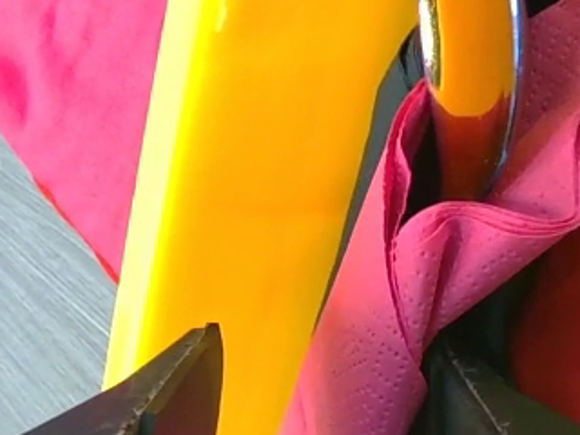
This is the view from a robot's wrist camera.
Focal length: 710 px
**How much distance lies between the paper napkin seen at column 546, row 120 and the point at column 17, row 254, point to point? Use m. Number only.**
0.308

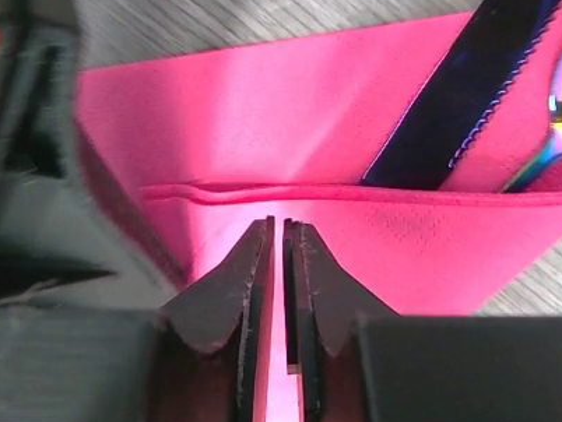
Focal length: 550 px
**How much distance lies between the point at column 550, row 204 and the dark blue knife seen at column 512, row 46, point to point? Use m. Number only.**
0.043

